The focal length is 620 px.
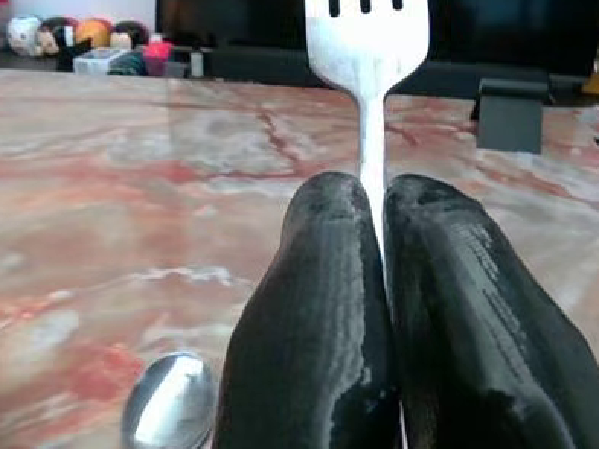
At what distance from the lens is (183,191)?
504 mm

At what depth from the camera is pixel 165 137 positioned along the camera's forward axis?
24.79 inches

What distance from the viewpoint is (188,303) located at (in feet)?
1.164

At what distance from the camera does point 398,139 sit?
64.3cm

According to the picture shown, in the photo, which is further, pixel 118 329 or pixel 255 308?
pixel 118 329

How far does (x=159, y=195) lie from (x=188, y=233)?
7.5 cm

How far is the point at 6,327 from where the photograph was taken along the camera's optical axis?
0.329m

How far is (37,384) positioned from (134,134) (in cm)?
38.6

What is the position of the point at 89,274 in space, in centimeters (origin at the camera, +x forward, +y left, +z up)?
(38.1, 13.3, -3.2)

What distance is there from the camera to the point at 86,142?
61.0 cm

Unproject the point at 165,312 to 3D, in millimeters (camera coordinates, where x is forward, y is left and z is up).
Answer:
(346, 77, -50)

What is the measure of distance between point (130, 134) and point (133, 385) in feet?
1.294

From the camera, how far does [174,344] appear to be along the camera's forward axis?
32.0 cm

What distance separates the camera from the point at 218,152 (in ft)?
1.935

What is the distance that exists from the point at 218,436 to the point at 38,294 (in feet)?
1.075

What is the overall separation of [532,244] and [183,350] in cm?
25.9

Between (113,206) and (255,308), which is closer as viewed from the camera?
(255,308)

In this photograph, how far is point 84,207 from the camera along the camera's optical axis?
1.539 feet

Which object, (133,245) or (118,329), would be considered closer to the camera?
(118,329)

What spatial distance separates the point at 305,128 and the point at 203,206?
0.223 metres

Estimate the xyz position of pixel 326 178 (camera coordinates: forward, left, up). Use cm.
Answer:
(9.4, -0.4, 0.7)

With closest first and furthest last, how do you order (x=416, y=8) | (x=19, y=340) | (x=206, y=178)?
(x=416, y=8)
(x=19, y=340)
(x=206, y=178)

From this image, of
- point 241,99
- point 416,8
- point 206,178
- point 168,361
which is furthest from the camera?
point 241,99
